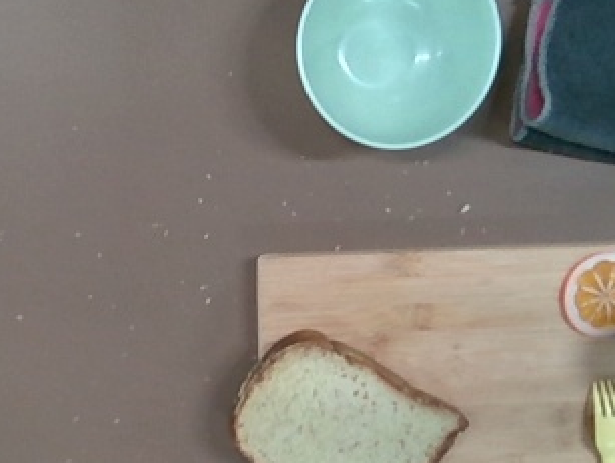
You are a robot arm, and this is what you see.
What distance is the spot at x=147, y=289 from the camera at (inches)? Approximately 20.6in
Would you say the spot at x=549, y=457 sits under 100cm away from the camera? Yes
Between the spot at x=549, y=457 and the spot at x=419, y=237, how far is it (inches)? Approximately 7.3in
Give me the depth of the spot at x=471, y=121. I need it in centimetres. Approximately 54.2cm
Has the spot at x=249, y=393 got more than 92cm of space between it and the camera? No
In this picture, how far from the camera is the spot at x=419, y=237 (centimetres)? Approximately 54.8cm
